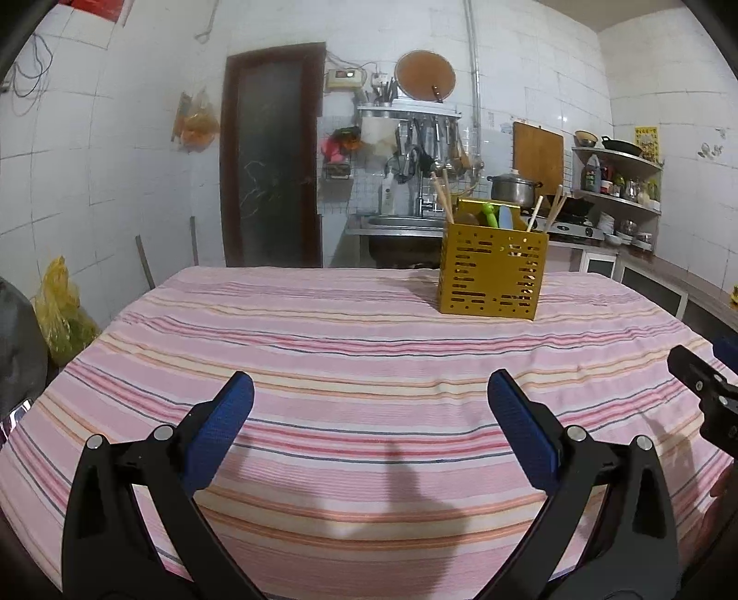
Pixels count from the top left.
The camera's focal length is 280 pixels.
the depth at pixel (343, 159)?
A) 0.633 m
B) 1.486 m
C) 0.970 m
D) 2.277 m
B) 1.486 m
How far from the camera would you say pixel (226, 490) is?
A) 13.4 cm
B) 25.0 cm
A) 13.4 cm
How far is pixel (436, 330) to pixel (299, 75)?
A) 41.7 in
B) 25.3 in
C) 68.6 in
C) 68.6 in
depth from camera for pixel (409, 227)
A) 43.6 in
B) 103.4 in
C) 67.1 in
A) 43.6 in
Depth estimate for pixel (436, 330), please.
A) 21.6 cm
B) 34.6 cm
B) 34.6 cm
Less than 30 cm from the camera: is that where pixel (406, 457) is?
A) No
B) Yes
B) Yes
